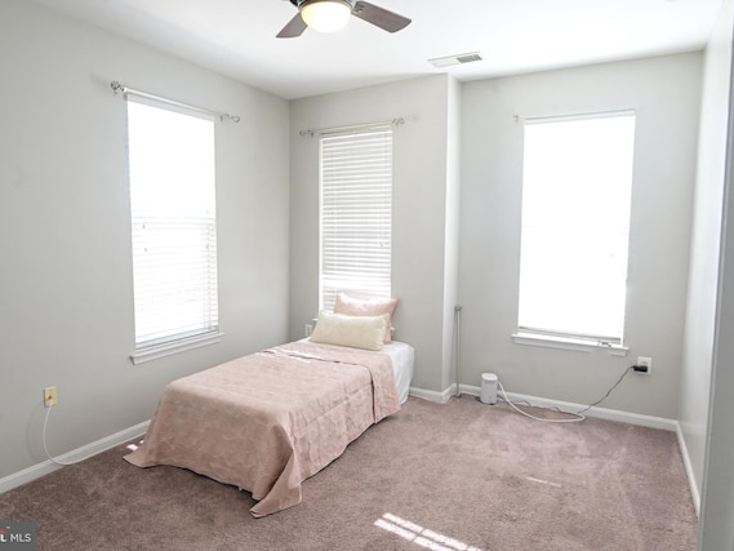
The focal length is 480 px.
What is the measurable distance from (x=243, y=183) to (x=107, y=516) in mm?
2598

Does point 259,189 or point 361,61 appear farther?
point 259,189

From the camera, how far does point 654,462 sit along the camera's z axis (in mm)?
2960

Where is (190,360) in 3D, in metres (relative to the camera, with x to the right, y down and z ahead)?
(-1.35, 0.65, 3.62)

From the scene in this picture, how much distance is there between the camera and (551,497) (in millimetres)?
2570

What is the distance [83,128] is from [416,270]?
2.55 metres

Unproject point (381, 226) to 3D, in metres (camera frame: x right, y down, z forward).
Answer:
(0.12, -0.43, 4.17)

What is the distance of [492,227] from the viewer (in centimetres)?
395

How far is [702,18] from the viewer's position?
2754 millimetres

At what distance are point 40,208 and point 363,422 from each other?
2330 millimetres

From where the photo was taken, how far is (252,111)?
4.08 metres

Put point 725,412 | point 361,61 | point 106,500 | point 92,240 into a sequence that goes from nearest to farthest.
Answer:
1. point 725,412
2. point 106,500
3. point 92,240
4. point 361,61

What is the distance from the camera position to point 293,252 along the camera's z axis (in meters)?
4.62

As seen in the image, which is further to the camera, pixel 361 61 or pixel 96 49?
pixel 361 61

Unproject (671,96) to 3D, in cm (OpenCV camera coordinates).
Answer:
(209, -123, 331)

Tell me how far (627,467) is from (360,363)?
5.85 ft

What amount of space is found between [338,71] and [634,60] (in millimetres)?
2130

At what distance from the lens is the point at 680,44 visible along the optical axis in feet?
10.3

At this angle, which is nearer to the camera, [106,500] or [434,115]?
[106,500]

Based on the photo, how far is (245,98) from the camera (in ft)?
13.2

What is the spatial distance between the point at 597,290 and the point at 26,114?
3869 mm

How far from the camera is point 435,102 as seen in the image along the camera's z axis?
381 centimetres

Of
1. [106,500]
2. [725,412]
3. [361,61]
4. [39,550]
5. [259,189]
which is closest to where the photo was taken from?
[725,412]
